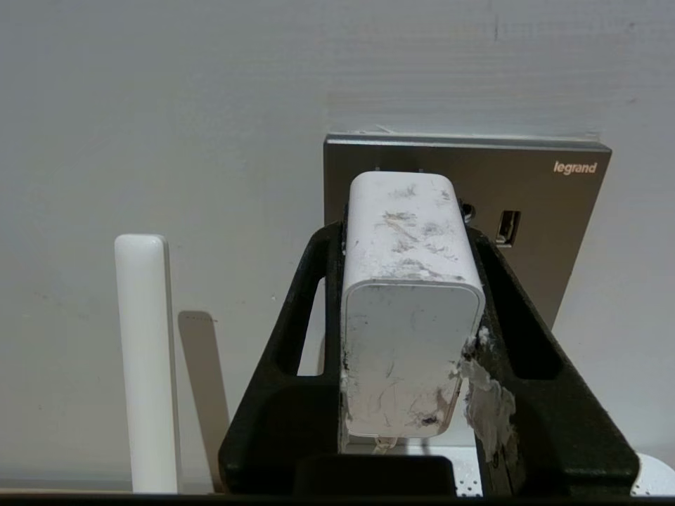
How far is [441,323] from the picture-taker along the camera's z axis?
0.315 feet

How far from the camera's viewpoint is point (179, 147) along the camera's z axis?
142 mm

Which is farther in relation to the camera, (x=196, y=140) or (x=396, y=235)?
(x=196, y=140)

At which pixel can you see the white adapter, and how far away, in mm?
(410, 309), 94 mm

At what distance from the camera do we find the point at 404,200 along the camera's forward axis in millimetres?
112

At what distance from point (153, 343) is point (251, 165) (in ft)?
0.194

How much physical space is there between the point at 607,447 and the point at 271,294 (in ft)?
0.403

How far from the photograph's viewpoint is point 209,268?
16.4 cm

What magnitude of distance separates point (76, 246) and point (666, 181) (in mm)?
197

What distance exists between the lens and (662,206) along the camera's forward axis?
0.143 meters

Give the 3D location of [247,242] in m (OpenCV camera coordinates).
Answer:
(-0.030, -0.003, 0.158)

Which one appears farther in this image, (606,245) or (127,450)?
(127,450)

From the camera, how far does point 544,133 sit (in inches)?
5.20

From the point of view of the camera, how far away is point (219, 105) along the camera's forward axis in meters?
0.134

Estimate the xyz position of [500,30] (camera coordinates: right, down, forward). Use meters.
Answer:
(0.043, -0.059, 0.119)

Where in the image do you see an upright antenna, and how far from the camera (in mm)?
(145, 366), 127 mm

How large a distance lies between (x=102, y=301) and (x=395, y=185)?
0.407ft

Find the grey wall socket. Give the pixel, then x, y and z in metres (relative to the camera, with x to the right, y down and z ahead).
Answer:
[542, 232], at (0.065, -0.007, 0.141)

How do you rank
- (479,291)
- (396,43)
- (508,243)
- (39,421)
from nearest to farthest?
(479,291), (396,43), (508,243), (39,421)

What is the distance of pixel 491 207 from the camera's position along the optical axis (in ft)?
0.448
